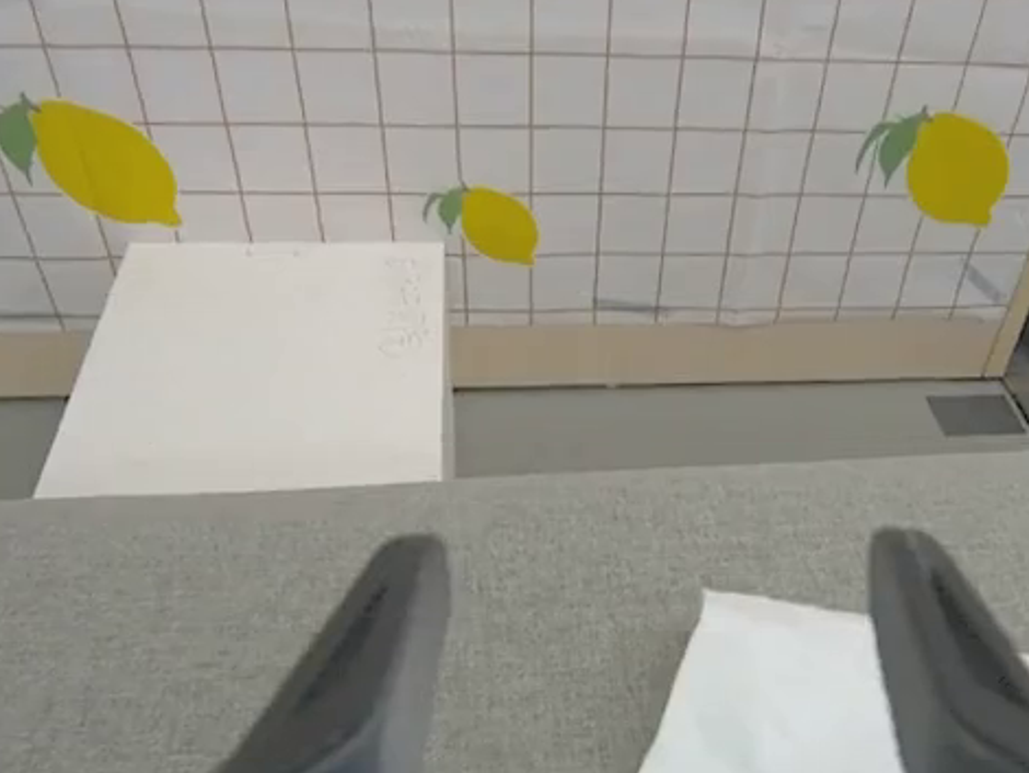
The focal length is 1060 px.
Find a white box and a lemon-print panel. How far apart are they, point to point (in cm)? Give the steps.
White box: pixel (250, 377), depth ≈ 66.8 cm
Lemon-print panel: pixel (139, 29), depth ≈ 64.8 cm
Gap across the image ≈ 22.1 cm
Depth gap = 66.8 − 64.8 = 2.0 cm
Straight-line distance = √(gap across the image² + depth gap²) = √(22.1² + 2.0²) = 22.2 cm
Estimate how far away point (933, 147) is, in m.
0.770
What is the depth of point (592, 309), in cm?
83.6
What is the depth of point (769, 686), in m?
0.243
